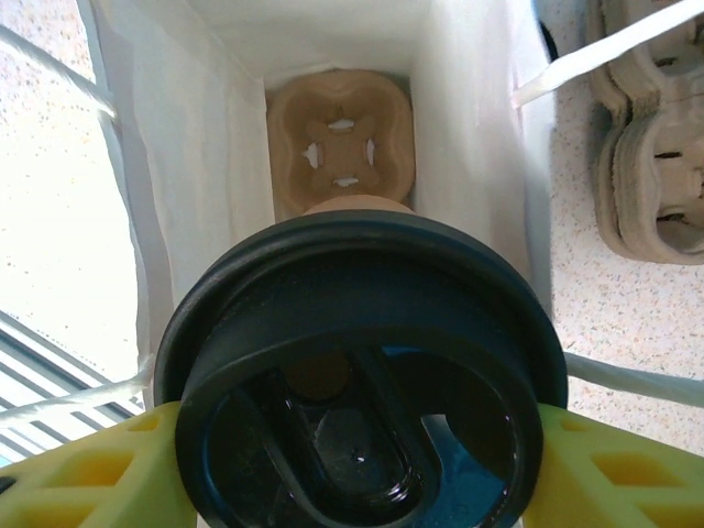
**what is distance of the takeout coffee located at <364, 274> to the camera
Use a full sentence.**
The takeout coffee located at <364, 274> is at a depth of 76 mm.

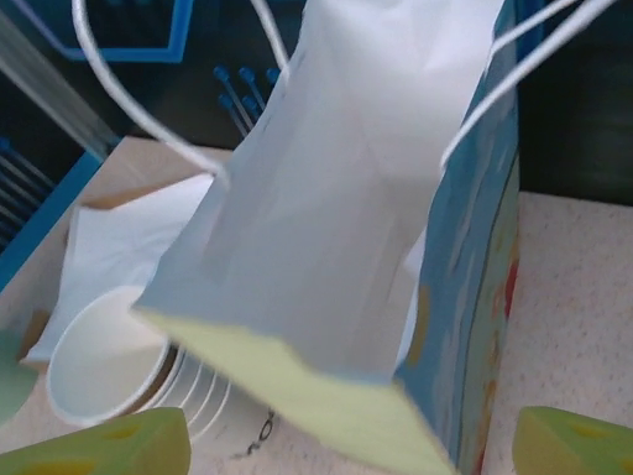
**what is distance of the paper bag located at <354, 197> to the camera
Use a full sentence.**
The paper bag located at <354, 197> is at a depth of 359 mm.

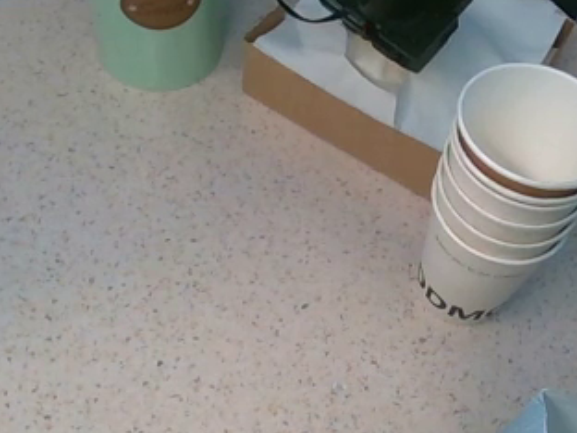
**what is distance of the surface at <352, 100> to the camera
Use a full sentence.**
The surface at <352, 100> is at a depth of 565 mm.

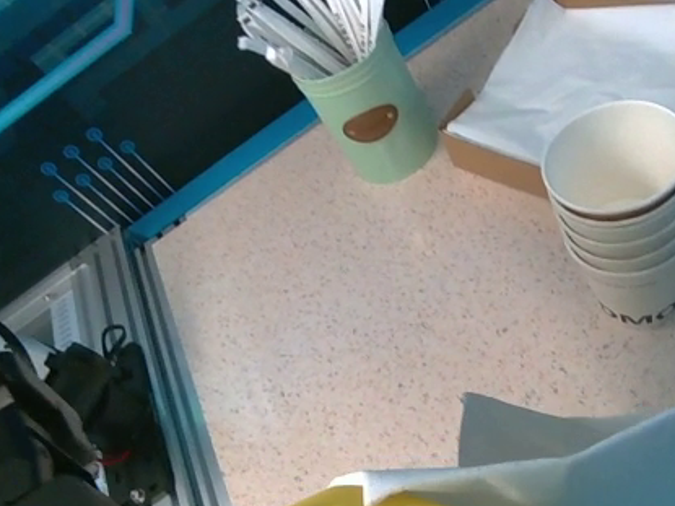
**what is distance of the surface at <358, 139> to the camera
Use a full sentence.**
The surface at <358, 139> is at a depth of 660 mm.

